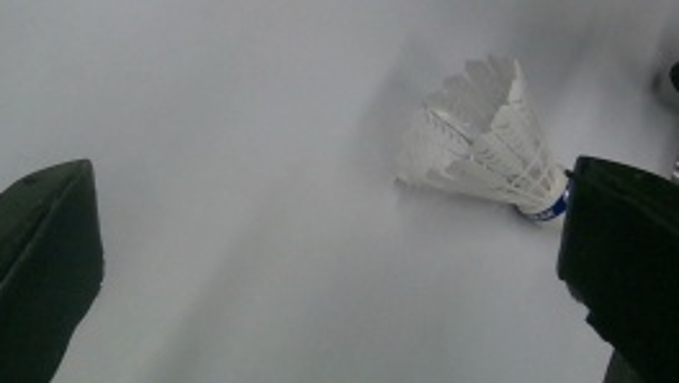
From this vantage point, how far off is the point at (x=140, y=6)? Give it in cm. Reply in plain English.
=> Somewhere near 23.2 cm.
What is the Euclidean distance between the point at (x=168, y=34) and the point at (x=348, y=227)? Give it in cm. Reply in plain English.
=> About 11.3 cm apart.
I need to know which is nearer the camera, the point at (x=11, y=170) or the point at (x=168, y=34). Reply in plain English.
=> It's the point at (x=11, y=170).
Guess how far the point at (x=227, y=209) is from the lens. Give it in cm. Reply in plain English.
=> Roughly 21.6 cm.
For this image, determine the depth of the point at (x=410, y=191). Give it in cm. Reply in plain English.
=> That's 24.8 cm.
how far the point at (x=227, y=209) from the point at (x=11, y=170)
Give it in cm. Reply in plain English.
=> Best guess: 8.1 cm.
